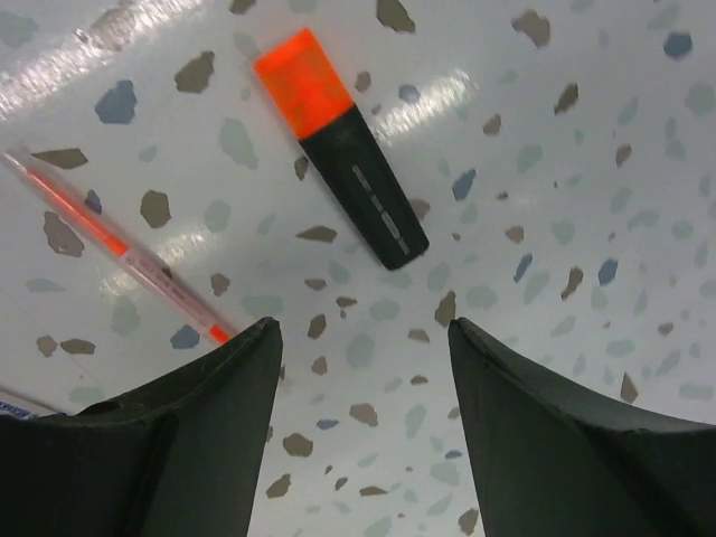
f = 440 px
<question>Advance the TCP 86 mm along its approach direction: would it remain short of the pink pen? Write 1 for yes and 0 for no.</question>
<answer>0</answer>
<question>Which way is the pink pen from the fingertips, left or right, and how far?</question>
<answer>124 mm to the left.</answer>
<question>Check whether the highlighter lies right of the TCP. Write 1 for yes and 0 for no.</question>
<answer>0</answer>
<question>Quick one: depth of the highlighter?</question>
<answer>170 mm.</answer>
